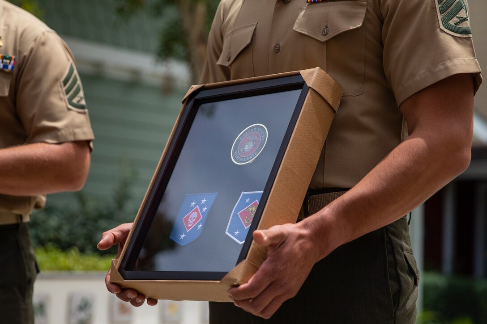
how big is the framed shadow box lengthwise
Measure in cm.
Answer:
41
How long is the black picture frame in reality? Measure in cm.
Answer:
37
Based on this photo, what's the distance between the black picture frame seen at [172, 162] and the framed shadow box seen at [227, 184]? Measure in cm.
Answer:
12
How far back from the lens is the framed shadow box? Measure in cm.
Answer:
133
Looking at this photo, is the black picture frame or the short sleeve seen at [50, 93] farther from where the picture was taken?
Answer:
short sleeve
